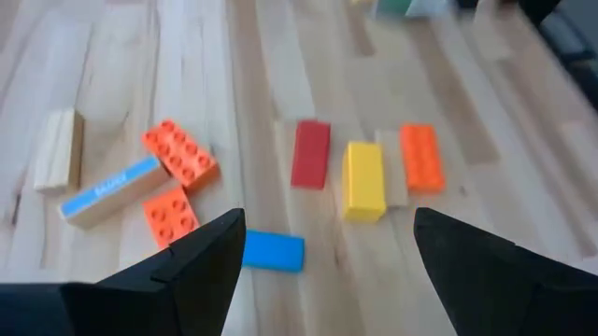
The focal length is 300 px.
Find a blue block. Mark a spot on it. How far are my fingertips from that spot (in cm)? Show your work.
Where the fingertips would meet: at (329, 223), depth ~ 11.0 cm
Blue block: at (274, 251), depth ~ 22.7 cm
Forward = object depth - fingertip depth = 22.7 - 11.0 = 11.7 cm
Right of the fingertips ~ -3.1 cm
Down from the fingertips ~ 4.2 cm
Distance = sqrt(forward**2 + right**2 + down**2) = sqrt(11.7**2 + (-3.1)**2 + 4.2**2) = 12.8 cm
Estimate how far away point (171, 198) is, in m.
0.23
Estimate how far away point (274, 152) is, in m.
0.28
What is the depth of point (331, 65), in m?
0.34
